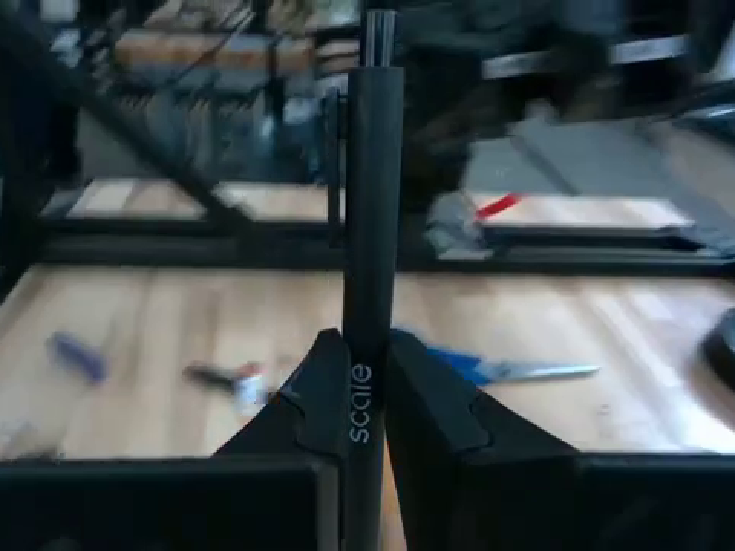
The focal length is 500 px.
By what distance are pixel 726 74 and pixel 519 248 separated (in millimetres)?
232

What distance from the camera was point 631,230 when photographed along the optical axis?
0.590 m

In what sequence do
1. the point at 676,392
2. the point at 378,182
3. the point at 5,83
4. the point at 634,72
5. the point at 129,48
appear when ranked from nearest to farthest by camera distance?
the point at 378,182 → the point at 634,72 → the point at 5,83 → the point at 676,392 → the point at 129,48

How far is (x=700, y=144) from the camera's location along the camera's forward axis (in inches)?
13.02

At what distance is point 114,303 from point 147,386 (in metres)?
0.104

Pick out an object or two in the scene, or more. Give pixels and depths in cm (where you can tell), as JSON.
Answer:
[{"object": "barrel", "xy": [362, 414]}, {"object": "dark pen", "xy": [369, 215], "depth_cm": 9.3}]

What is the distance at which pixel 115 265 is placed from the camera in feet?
1.467

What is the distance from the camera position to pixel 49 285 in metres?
0.417

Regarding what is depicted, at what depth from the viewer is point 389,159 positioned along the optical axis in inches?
3.61

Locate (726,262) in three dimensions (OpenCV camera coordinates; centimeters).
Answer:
(37.2, -1.4, 54.6)

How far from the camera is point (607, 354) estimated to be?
43.3cm

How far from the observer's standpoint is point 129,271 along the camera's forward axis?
445 mm

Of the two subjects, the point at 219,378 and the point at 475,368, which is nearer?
the point at 219,378

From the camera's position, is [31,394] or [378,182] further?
[31,394]

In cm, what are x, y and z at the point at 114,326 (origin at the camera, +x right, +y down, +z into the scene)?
(-20.4, 4.1, 38.6)

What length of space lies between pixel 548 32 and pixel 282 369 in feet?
0.896

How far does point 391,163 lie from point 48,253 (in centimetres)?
45.0

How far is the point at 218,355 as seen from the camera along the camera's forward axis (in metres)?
0.376
